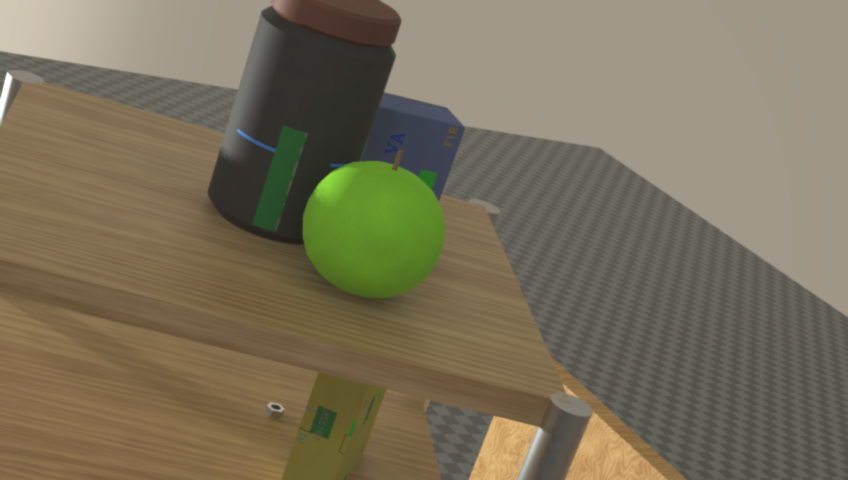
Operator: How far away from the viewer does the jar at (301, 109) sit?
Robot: Roughly 28.2 inches.
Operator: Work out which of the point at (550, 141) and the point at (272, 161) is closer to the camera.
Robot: The point at (272, 161).
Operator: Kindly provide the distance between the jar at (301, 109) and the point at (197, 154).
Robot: Roughly 5.4 inches.
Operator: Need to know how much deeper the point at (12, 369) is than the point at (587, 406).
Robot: Roughly 4.9 inches.
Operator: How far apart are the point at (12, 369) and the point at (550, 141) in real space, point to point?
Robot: Roughly 241.0 inches.
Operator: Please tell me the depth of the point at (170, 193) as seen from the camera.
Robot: Roughly 29.9 inches.
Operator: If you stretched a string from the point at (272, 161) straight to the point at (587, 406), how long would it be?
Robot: Roughly 7.8 inches.
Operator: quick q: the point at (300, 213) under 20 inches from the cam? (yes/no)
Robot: No.
